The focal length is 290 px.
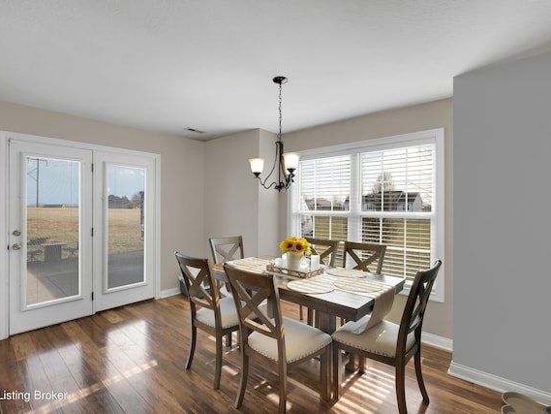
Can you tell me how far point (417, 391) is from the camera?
224 centimetres

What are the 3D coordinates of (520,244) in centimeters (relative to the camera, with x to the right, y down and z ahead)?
(185, 29, 222)

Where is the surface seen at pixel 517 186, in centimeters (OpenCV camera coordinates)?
(183, -15, 224)

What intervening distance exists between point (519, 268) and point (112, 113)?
432 cm

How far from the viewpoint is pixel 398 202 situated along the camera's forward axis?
11.0ft

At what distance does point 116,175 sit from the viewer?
154 inches

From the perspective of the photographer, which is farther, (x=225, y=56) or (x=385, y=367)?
(x=385, y=367)

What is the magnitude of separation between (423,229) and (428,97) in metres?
1.37

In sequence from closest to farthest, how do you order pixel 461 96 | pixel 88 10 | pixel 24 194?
pixel 88 10 → pixel 461 96 → pixel 24 194

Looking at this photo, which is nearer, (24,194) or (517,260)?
(517,260)

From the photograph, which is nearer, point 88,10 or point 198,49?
point 88,10

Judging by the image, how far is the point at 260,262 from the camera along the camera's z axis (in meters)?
3.04

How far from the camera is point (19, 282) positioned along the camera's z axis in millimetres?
3142

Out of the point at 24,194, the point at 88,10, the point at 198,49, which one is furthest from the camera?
the point at 24,194

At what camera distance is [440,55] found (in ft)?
7.09

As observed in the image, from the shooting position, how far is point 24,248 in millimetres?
3170

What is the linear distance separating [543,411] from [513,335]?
0.47 metres

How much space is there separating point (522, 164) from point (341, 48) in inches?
63.4

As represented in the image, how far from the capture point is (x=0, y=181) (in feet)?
9.80

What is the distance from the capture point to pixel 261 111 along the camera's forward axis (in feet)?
11.1

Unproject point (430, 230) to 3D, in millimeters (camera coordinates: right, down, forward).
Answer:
(1656, 249, 3132)

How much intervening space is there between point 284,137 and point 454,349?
3.30 metres

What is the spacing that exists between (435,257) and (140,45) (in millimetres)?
3280
